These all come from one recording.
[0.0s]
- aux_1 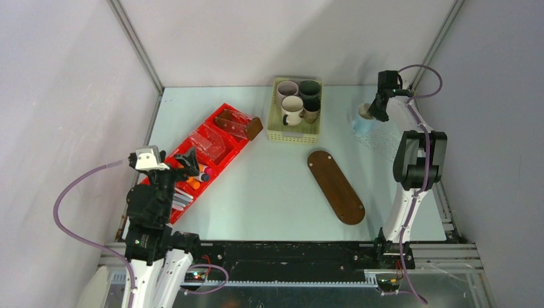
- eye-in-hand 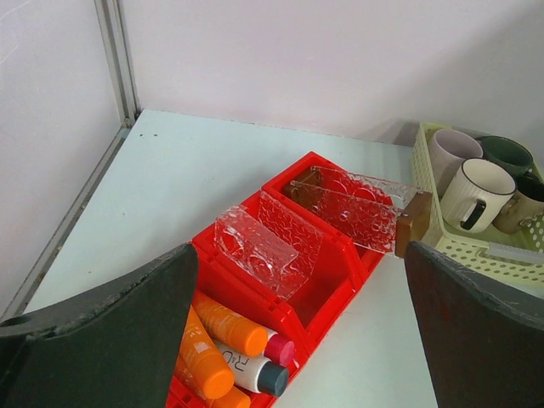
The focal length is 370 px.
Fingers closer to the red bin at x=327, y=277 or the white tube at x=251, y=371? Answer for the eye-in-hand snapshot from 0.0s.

the white tube

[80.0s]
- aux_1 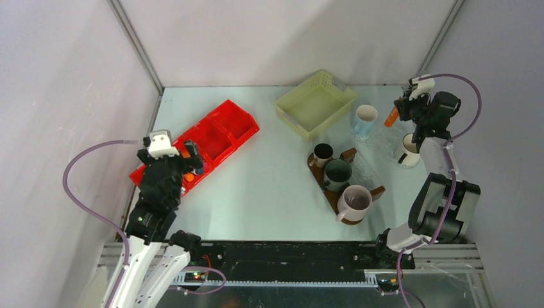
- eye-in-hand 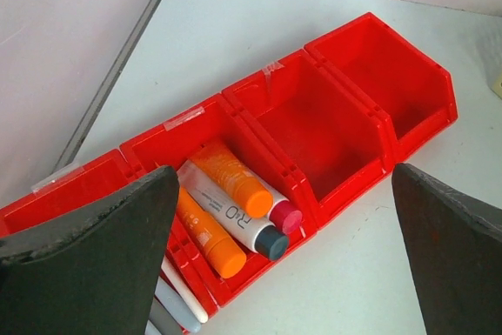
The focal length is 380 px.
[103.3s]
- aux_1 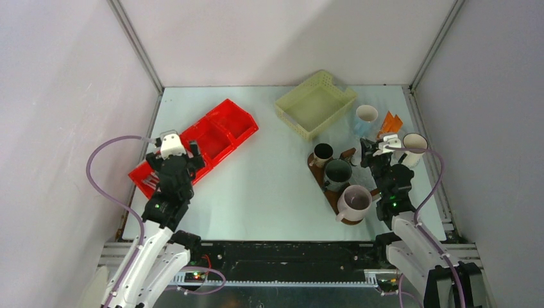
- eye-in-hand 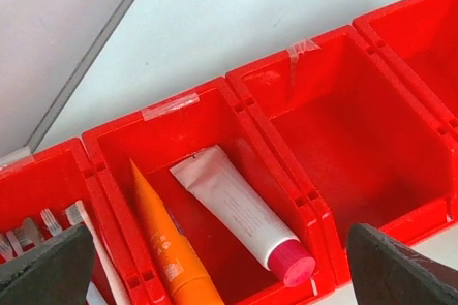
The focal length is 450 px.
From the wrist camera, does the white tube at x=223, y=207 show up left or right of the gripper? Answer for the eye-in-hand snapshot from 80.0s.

left

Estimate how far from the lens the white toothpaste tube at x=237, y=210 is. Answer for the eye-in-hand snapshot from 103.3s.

roughly 330 millimeters

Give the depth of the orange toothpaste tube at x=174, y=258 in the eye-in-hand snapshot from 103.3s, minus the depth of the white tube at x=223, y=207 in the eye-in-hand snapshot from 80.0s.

-70 millimeters

